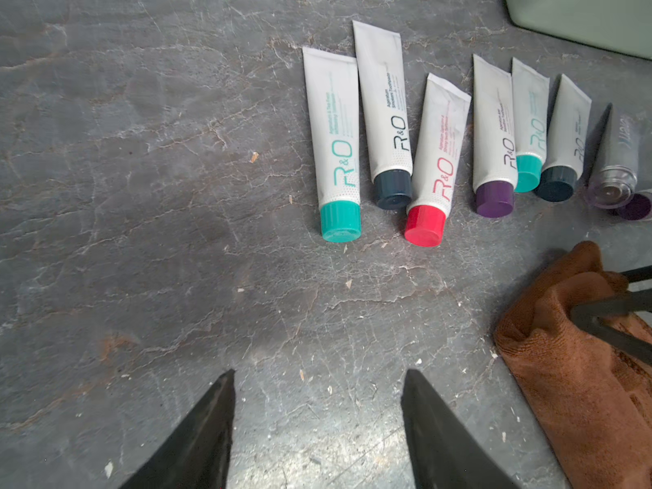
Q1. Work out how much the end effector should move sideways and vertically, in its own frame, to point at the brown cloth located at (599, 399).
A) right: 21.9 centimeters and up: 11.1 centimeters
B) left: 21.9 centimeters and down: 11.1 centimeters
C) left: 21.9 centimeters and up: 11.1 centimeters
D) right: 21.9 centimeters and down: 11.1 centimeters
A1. D)

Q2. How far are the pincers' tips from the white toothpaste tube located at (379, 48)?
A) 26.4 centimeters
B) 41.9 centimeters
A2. A)

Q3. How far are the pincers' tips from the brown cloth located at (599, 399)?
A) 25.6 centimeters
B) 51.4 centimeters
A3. A)

